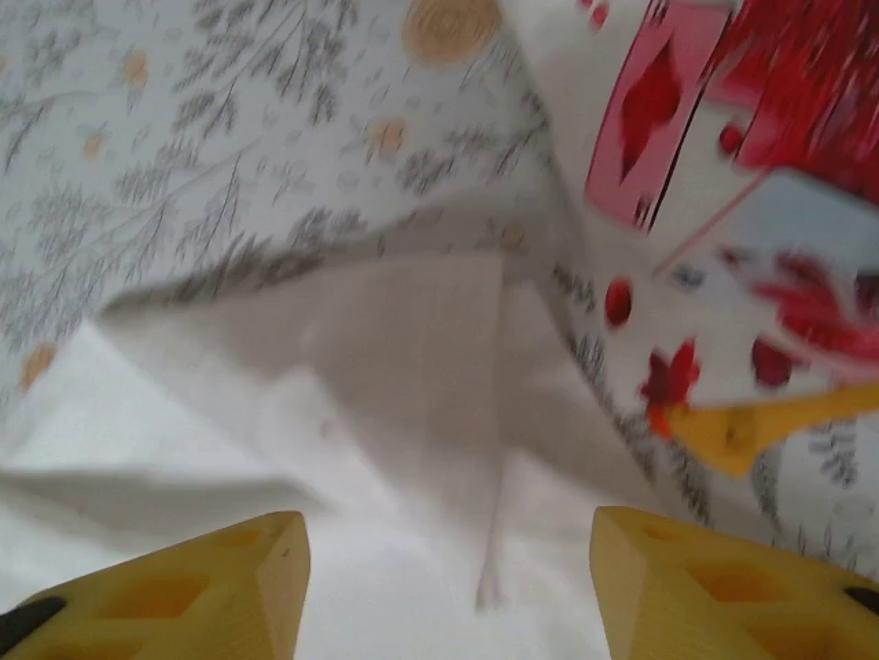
Specify the displacement of the fingertips to the fabric at [716, 143], resolved along the gripper's left-right, up-down and forward-back axes. (Unit: metres)
Answer: Right 0.060 m, then up 0.059 m, then forward 0.055 m.
my fingertips and the cloth at [404, 398], less than 0.1 m apart? Return a boolean.
Answer: True
